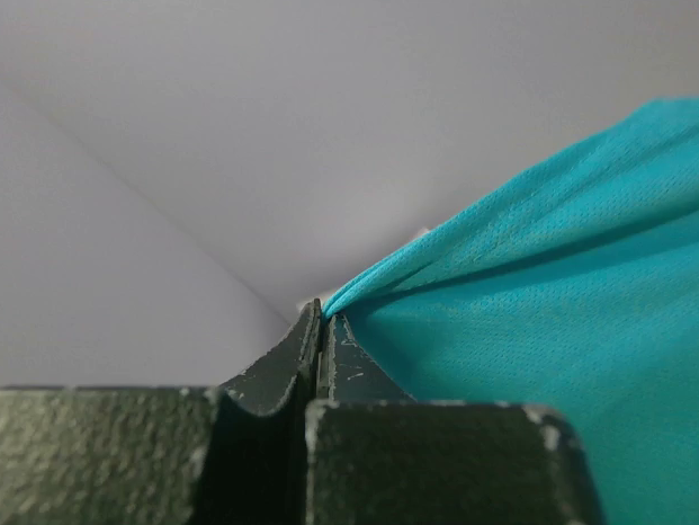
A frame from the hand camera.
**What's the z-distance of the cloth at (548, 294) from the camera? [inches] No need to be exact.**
6 in, roughly.

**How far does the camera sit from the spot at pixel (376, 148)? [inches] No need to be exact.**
It's about 24 in away.

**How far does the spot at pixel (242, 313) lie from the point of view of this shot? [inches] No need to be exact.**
Roughly 25 in.

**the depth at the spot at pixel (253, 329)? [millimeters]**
The camera is 649 mm from the spot at pixel (253, 329).

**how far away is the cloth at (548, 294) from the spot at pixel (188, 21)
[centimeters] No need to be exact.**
Best guess: 49 cm.

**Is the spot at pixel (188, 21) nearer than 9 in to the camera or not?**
nope

